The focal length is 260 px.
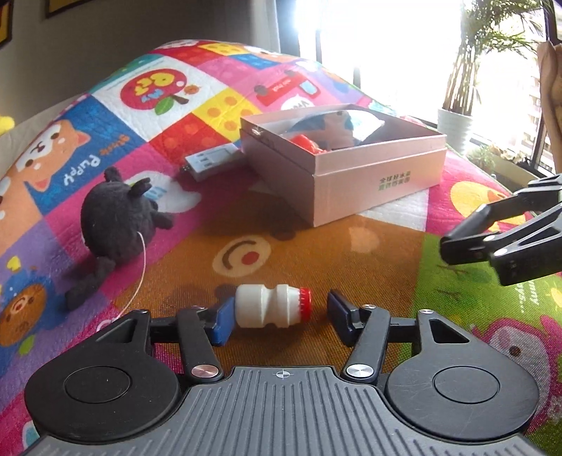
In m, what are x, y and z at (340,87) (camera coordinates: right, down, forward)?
(0.144, -0.353, 0.564)

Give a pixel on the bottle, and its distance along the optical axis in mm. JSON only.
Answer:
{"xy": [272, 307], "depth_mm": 134}

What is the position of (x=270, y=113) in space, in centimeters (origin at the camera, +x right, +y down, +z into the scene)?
(-1.5, -17.3, 35.7)

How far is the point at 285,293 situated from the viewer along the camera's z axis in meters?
0.136

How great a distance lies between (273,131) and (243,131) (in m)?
0.053

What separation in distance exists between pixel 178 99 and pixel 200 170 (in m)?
0.190

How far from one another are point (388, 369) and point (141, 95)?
522 millimetres

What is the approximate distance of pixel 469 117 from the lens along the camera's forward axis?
1.281 meters

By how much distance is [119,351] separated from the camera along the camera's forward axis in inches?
2.42

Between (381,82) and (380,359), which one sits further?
(381,82)

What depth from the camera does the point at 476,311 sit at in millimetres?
142

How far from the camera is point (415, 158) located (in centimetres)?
24.6

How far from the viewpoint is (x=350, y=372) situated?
6.2cm

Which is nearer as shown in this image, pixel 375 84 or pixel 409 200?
pixel 409 200

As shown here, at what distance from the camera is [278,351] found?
0.467 feet

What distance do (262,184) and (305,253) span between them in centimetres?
13.2

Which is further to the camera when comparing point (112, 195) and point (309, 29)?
point (309, 29)

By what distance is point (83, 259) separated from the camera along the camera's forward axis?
8.59 inches
